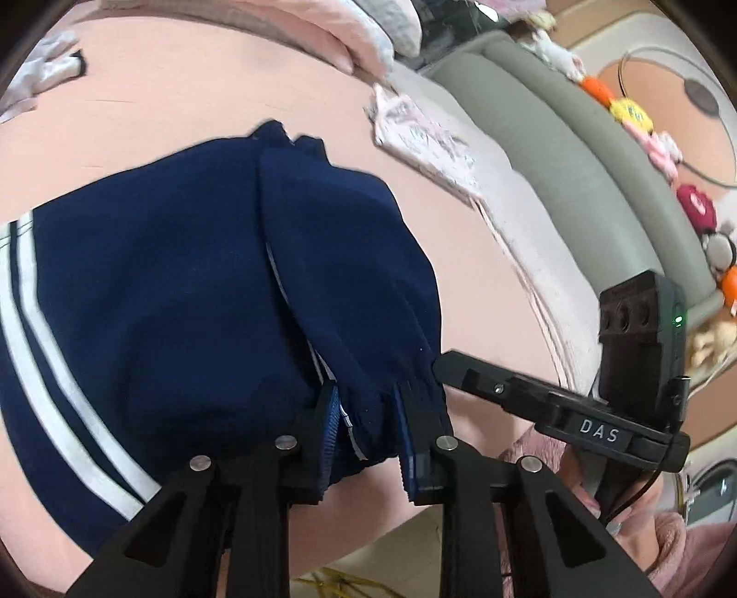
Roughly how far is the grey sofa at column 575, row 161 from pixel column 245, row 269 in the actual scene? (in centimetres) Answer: 95.3 cm
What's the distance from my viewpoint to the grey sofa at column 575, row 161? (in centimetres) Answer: 58.9 cm
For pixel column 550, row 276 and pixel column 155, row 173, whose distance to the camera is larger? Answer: pixel column 550, row 276
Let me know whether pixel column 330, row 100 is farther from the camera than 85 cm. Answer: no
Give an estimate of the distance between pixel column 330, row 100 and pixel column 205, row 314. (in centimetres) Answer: 40.5 cm
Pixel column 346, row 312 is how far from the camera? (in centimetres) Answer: 14.7 cm
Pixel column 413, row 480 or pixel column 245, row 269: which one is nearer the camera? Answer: pixel column 413, row 480
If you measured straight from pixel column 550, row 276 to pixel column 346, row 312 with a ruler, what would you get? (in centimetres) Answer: 49.7 cm
